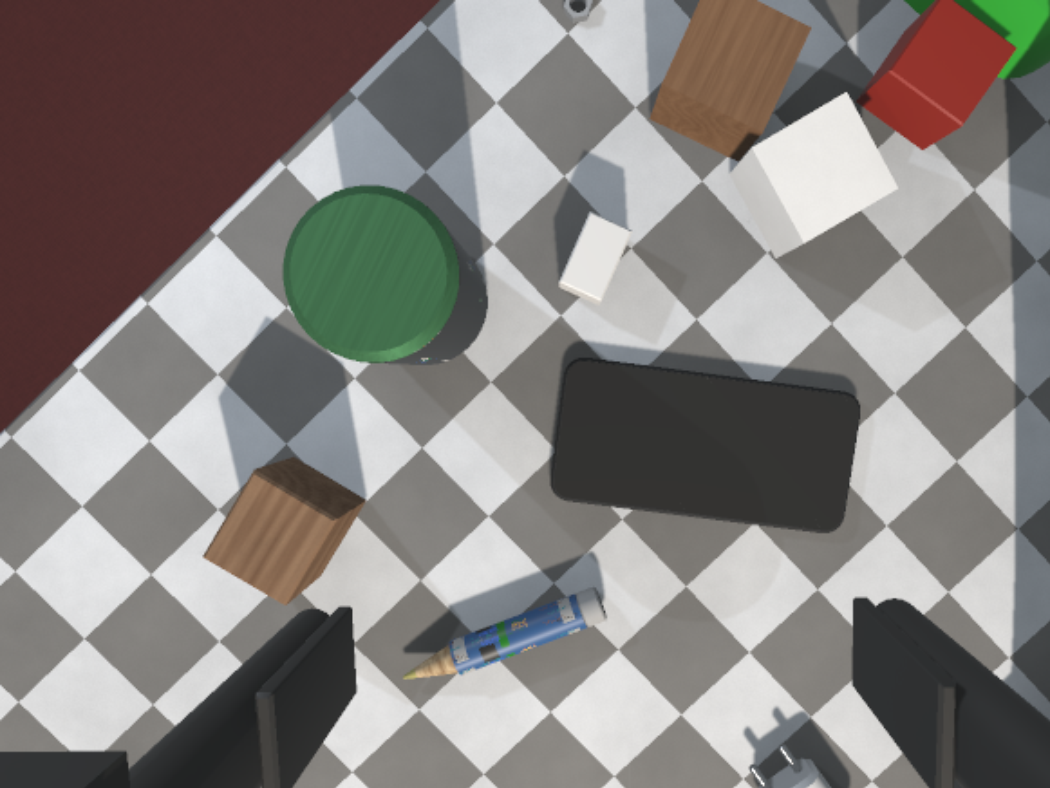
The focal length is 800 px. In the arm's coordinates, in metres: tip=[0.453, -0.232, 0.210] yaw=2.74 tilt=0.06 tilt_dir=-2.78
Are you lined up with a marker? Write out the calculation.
Marker: pixel (515, 635)
Spot straight below the gripper: (575, 456)
Gap right in the picture ≈ -0.034 m
Gap up in the picture ≈ -0.092 m
Picture right, in the arm's axes = (cos(yaw), sin(yaw)) = (cos(2.74), sin(2.74)) = (-0.920, 0.391)
Picture up, in the arm's axes = (-sin(yaw), cos(yaw)) = (-0.391, -0.920)
Move = gap right * picture right + gap up * picture up = -0.034 * (-0.920, 0.391) + (-0.092) * (-0.391, -0.920) = (0.067, 0.071) m
New position = tip + move = (0.453, -0.232) + (0.067, 0.071) = (0.520, -0.161) m
Length of the move = sqrt(0.067^2 + 0.071^2) = 0.098 m
Lined up (within 0.02 m)? 0.098 >= 0.02, so no
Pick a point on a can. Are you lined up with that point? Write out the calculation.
Can: pixel (382, 279)
Spot straight below the gripper: (575, 456)
Gap right in the picture ≈ -0.072 m
Gap up in the picture ≈ 0.080 m
Picture right, in the arm's axes = (cos(yaw), sin(yaw)) = (cos(2.74), sin(2.74)) = (-0.920, 0.391)
Picture up, in the arm's axes = (-sin(yaw), cos(yaw)) = (-0.391, -0.920)
Move = gap right * picture right + gap up * picture up = -0.072 * (-0.920, 0.391) + 0.080 * (-0.391, -0.920) = (0.035, -0.102) m
New position = tip + move = (0.453, -0.232) + (0.035, -0.102) = (0.488, -0.334) m
Length of the move = sqrt(0.035^2 + (-0.102)^2) = 0.108 m
Lined up (within 0.02 m)? 0.108 >= 0.02, so no
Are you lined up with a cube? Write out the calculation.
Cube: pixel (812, 176)
Spot straight below the gripper: (575, 456)
Gap right in the picture ≈ 0.111 m
Gap up in the picture ≈ 0.131 m
Picture right, in the arm's axes = (cos(yaw), sin(yaw)) = (cos(2.74), sin(2.74)) = (-0.920, 0.391)
Picture up, in the arm's axes = (-sin(yaw), cos(yaw)) = (-0.391, -0.920)
Move = gap right * picture right + gap up * picture up = 0.111 * (-0.920, 0.391) + 0.131 * (-0.391, -0.920) = (-0.153, -0.077) m
New position = tip + move = (0.453, -0.232) + (-0.153, -0.077) = (0.300, -0.309) m
Length of the move = sqrt((-0.153)^2 + (-0.077)^2) = 0.171 m
Lined up (within 0.02 m)? 0.171 >= 0.02, so no
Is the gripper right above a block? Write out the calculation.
Block: pixel (595, 259)
Spot straight below the gripper: (575, 456)
Gap right in the picture ≈ 0.011 m
Gap up in the picture ≈ 0.098 m
Picture right, in the arm's axes = (cos(yaw), sin(yaw)) = (cos(2.74), sin(2.74)) = (-0.920, 0.391)
Picture up, in the arm's axes = (-sin(yaw), cos(yaw)) = (-0.391, -0.920)
Move = gap right * picture right + gap up * picture up = 0.011 * (-0.920, 0.391) + 0.098 * (-0.391, -0.920) = (-0.048, -0.086) m
New position = tip + move = (0.453, -0.232) + (-0.048, -0.086) = (0.405, -0.318) m
Length of the move = sqrt((-0.048)^2 + (-0.086)^2) = 0.098 m
Lined up (within 0.02 m)? 0.098 >= 0.02, so no
